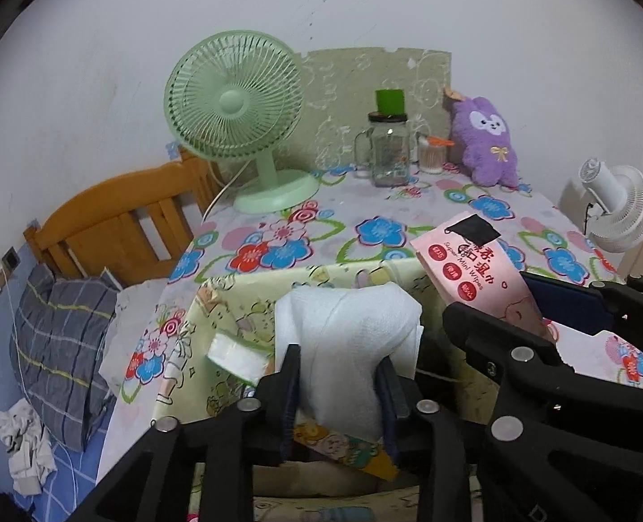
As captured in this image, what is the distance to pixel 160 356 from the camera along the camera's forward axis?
260 millimetres

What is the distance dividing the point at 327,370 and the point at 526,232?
1.352 ft

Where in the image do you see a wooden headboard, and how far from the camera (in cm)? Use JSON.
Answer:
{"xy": [119, 219], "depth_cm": 63.7}

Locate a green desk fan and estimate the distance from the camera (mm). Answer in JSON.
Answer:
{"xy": [236, 102], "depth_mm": 321}

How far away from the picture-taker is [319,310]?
109mm

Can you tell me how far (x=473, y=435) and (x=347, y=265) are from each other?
136 mm

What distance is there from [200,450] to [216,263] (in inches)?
13.62

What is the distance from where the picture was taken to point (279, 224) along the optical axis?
0.443m

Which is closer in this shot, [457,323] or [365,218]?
[457,323]

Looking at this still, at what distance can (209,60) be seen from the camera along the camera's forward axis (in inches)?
11.17

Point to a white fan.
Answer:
(617,210)

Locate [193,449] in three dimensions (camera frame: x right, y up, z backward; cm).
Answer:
(-3.8, -5.3, -6.0)

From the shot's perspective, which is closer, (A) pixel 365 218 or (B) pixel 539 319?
(B) pixel 539 319

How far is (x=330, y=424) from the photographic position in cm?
9.6

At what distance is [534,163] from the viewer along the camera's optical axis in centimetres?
56.8

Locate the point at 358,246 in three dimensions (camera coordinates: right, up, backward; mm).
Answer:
(49, 20, -365)

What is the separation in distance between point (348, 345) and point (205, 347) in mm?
114

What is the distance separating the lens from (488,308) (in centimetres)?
9.7

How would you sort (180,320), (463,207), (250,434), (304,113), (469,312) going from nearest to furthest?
(250,434) < (469,312) < (180,320) < (463,207) < (304,113)

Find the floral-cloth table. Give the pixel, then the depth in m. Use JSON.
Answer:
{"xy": [374, 219], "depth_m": 0.414}

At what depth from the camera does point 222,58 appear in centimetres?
28.5

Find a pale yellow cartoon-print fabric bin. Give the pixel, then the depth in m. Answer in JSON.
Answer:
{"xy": [222, 300], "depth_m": 0.194}

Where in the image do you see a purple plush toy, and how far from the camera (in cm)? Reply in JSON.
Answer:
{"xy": [486, 144], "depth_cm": 44.8}
